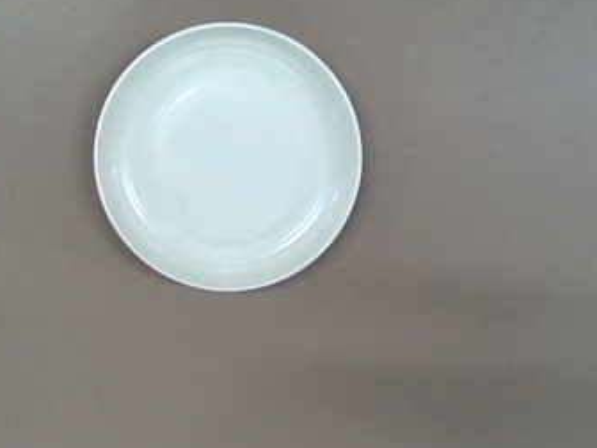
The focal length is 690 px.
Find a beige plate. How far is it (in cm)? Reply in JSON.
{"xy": [228, 157], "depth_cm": 52.9}
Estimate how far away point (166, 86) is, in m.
0.514
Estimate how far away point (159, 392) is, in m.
0.572
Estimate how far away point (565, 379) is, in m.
0.575
